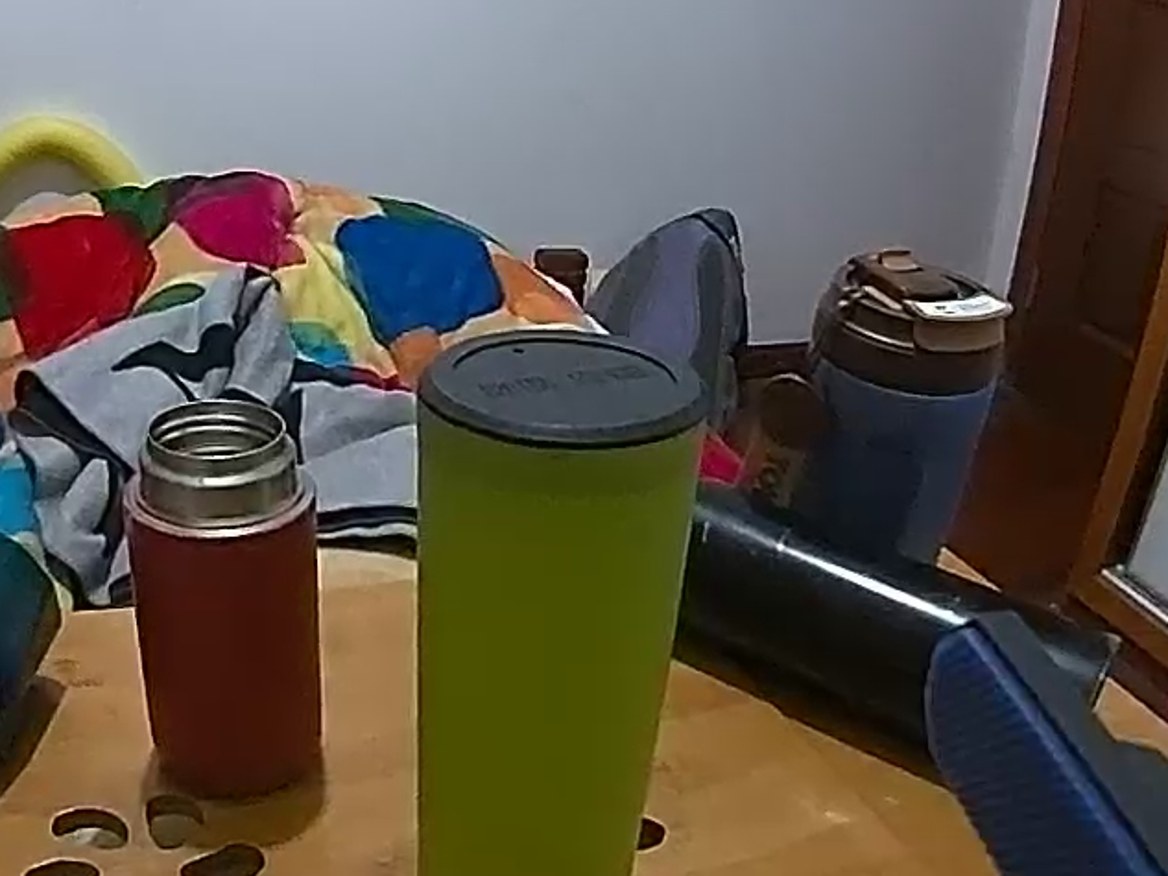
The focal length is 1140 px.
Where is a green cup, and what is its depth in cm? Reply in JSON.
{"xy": [554, 644], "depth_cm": 24.4}
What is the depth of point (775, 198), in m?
2.417
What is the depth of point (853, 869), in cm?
33.3
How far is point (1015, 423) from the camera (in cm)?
248.4
